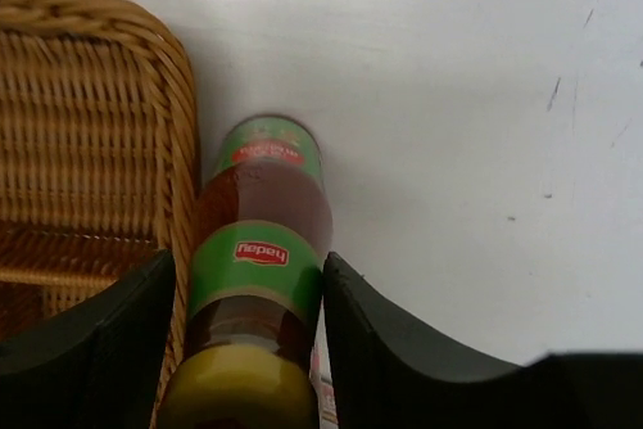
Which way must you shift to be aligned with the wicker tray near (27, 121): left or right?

Left.

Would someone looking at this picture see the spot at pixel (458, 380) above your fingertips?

No.

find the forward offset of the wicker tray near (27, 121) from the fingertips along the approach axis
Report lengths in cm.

Estimated 11.7 cm.

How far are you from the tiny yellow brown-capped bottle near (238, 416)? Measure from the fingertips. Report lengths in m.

Around 0.056 m to the tiny yellow brown-capped bottle near (238, 416).

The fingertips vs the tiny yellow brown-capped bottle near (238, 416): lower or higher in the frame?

In the frame, the fingertips appear higher than the tiny yellow brown-capped bottle near (238, 416).

